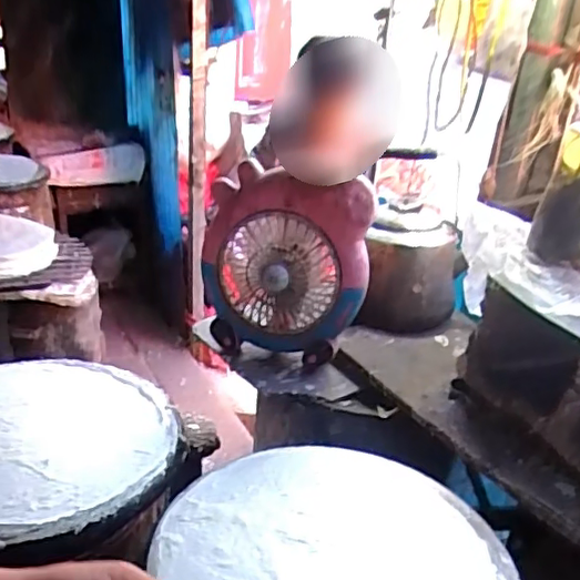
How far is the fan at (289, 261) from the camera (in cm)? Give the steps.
Edges: (280, 168), (280, 352)
True size ≈ 27.9 cm
Apparent size = 352 - 168 = 184 px
Focal length ≈ 650 px
Depth = focal length × true size / apparent size = 650 × 27.9 / 184 = 98.6 cm
